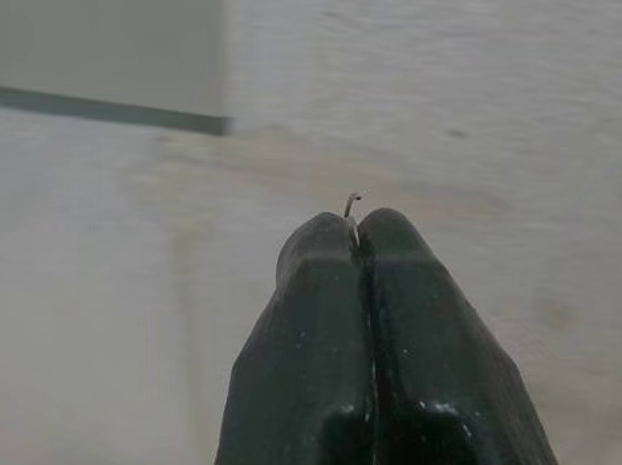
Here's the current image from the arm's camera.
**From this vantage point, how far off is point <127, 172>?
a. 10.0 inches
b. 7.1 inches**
a

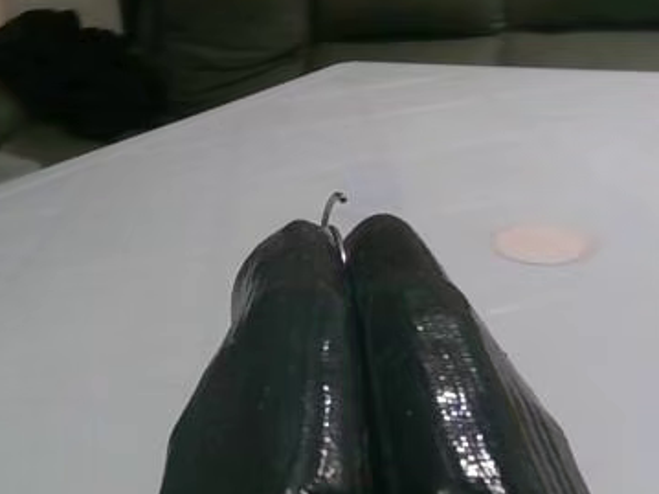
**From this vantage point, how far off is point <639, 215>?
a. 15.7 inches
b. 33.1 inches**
a

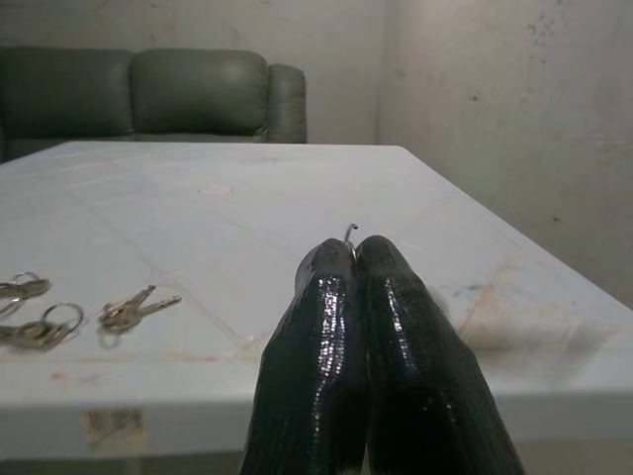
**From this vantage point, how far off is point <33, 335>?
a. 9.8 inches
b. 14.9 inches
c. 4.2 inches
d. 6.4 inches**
a

